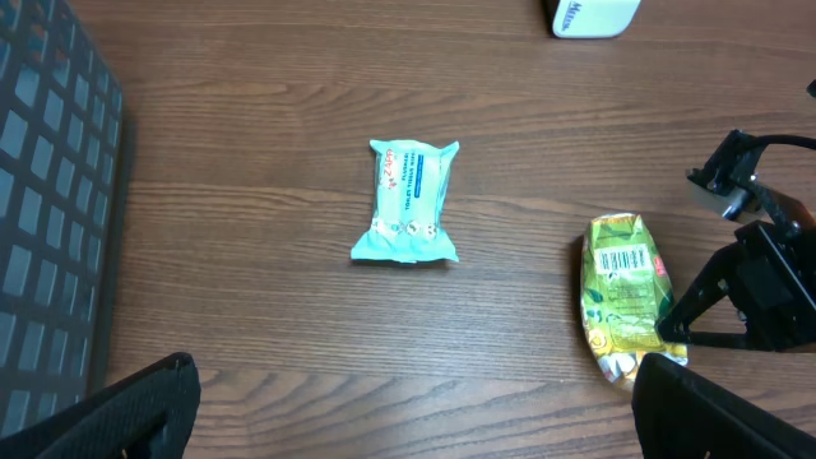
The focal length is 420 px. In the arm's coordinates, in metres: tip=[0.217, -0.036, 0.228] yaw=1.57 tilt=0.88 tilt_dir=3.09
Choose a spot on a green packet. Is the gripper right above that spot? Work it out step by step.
Green packet: pixel (627, 297)
Spot straight below the gripper: (388, 404)
Gap right in the picture ~ 0.178 m
Gap up in the picture ~ 0.076 m
Picture right, in the arm's axes = (cos(yaw), sin(yaw)) = (cos(1.57), sin(1.57)) = (0.001, 1.000)
Picture up, in the arm's axes = (-sin(yaw), cos(yaw)) = (-1.000, 0.001)
Move = gap right * picture right + gap up * picture up = 0.178 * (0.001, 1.000) + 0.076 * (-1.000, 0.001) = (-0.076, 0.178) m
New position = tip + move = (0.217, -0.036) + (-0.076, 0.178) = (0.141, 0.142) m
Distance to move = sqrt((-0.076)**2 + 0.178**2) = 0.194 m
Lined up (within 0.02 m)? 0.194 >= 0.02, so no
